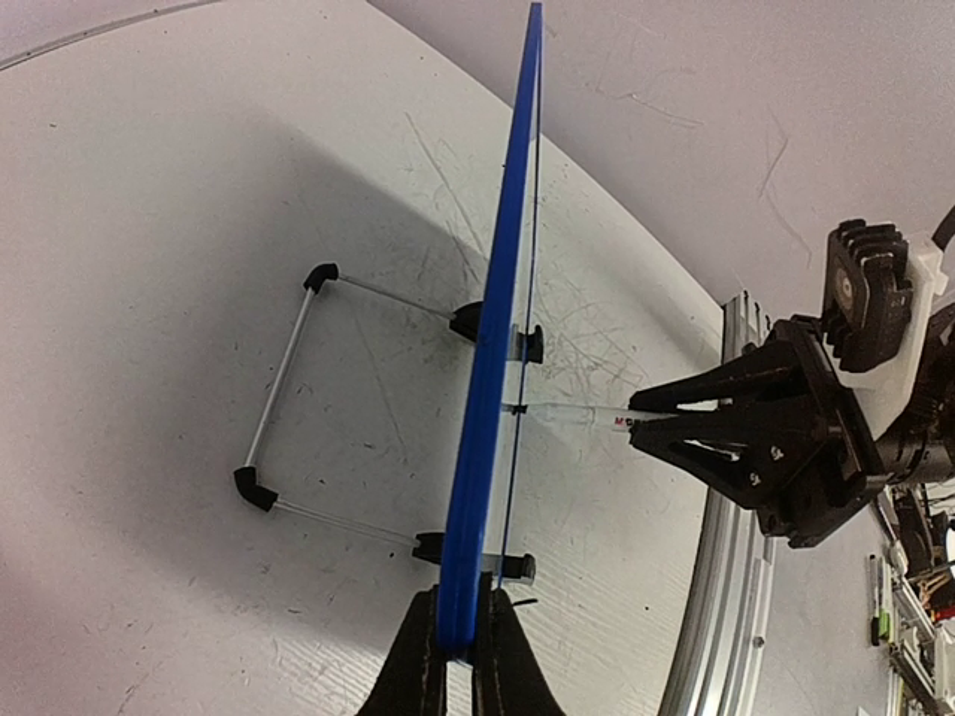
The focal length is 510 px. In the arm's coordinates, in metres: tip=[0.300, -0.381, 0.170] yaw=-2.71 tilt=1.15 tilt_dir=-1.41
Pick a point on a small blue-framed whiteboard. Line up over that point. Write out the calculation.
Small blue-framed whiteboard: pixel (488, 433)
Where the gripper would land: (294, 631)
Offset right in the picture ≈ -0.014 m, after correcting for the viewing angle (in raw pixels, the point is right of the landing spot)
Offset up in the picture ≈ 0.023 m
Picture right, in the arm's axes = (cos(yaw), sin(yaw)) = (cos(-2.71), sin(-2.71)) = (-0.908, -0.418)
Picture up, in the arm's axes = (-sin(yaw), cos(yaw)) = (0.418, -0.908)
Move = offset right * picture right + offset up * picture up = -0.014 * (-0.908, -0.418) + 0.023 * (0.418, -0.908) = (0.022, -0.015) m
Goal = tip + move = (0.300, -0.381) + (0.022, -0.015) = (0.322, -0.396) m
Length of the move = sqrt(0.022^2 + (-0.015)^2) = 0.027 m
Lined up to begin with (within 0.02 m)? 0.027 >= 0.02, so no
